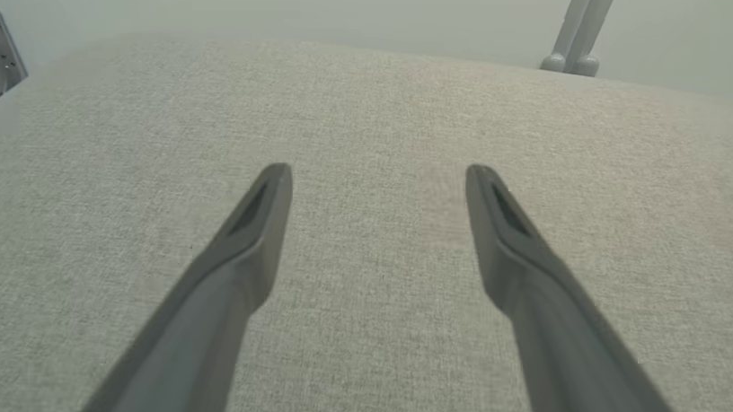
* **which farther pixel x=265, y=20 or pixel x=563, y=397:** Pixel x=265, y=20
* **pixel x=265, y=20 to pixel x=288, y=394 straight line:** 0.627 m
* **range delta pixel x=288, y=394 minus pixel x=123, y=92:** -0.133 m
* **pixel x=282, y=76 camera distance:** 0.335 m
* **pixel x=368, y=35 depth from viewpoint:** 0.697 m
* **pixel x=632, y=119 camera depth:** 0.330 m
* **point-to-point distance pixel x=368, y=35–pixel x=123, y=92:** 0.469 m
